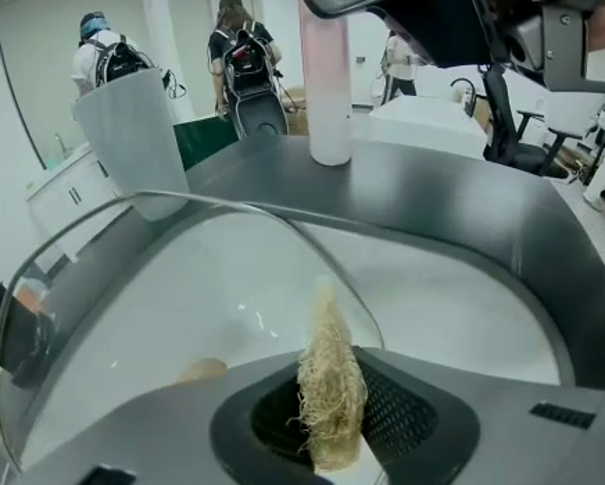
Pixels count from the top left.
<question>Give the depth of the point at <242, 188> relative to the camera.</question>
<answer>about 0.206 m</answer>
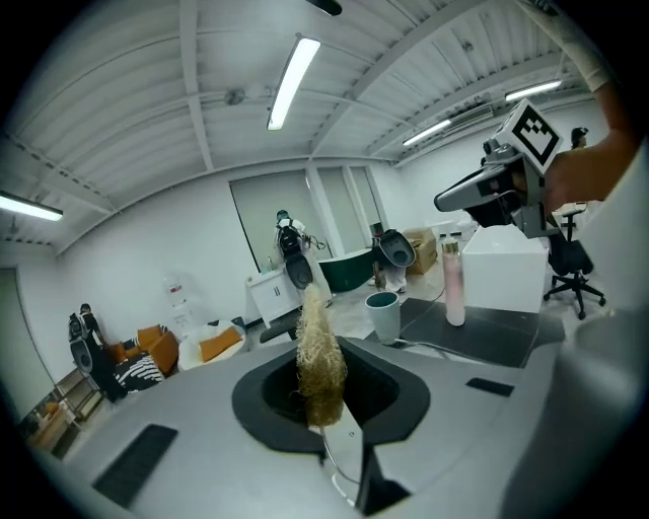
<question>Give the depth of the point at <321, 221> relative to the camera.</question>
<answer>about 3.200 m</answer>
